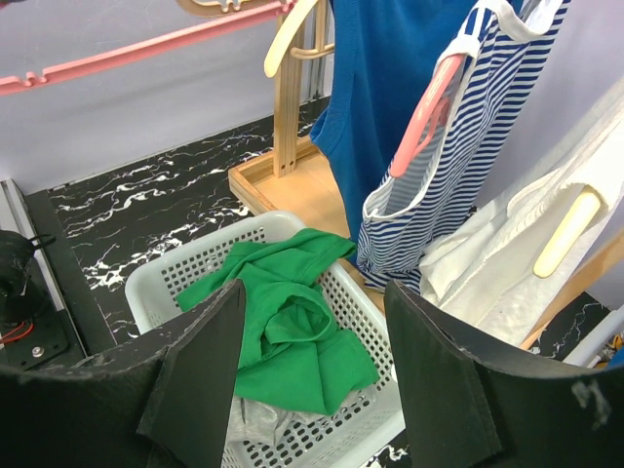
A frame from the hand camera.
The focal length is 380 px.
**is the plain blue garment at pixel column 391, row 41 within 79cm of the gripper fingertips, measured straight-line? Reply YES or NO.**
YES

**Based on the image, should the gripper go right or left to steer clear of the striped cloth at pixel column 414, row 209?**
left

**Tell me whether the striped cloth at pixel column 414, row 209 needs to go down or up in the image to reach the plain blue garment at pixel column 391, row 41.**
up

